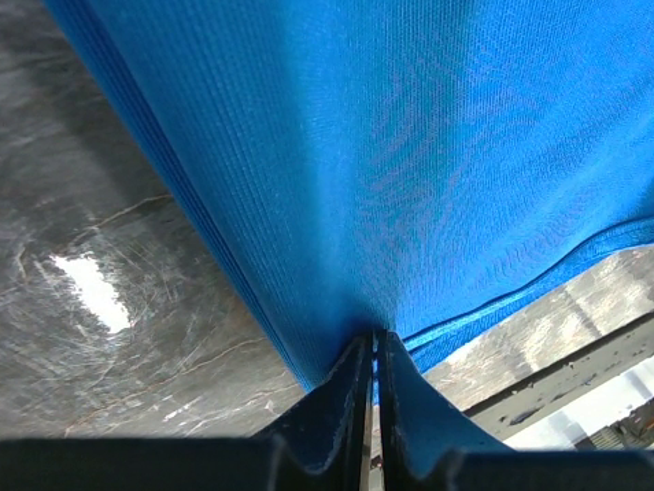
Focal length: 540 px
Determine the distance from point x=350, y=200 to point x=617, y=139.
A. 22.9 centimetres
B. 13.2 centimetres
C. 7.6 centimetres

C

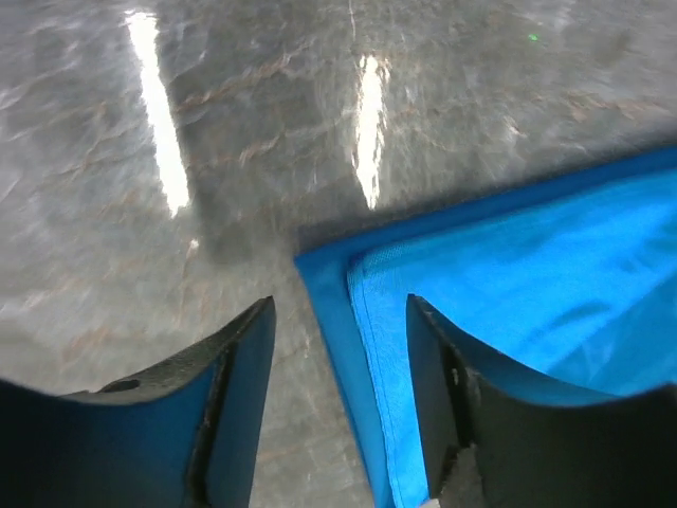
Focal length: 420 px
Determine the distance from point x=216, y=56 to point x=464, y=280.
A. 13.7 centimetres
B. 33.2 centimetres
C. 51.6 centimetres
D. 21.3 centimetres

A

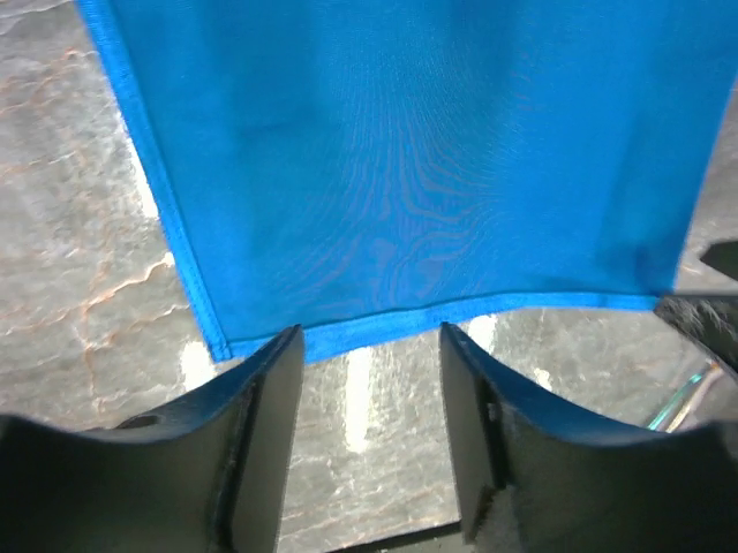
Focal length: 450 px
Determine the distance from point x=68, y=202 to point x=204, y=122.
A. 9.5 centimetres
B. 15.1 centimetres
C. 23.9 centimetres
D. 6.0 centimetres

D

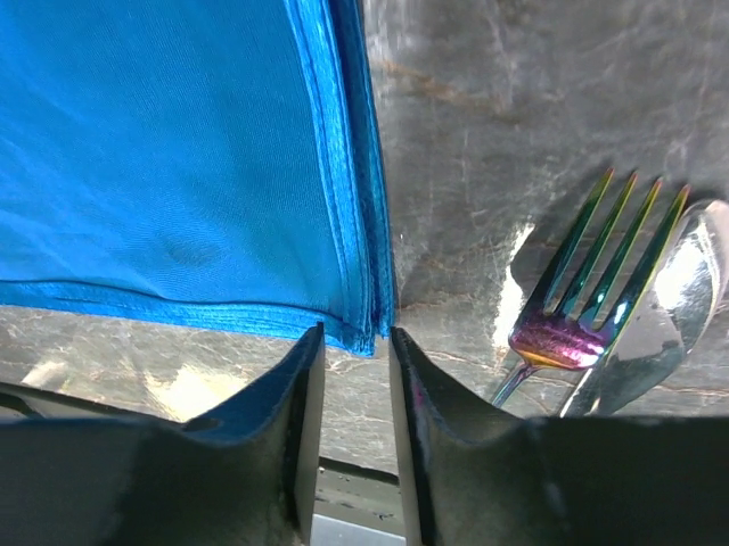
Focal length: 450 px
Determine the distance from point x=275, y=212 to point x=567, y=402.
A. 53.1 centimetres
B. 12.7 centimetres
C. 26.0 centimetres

B

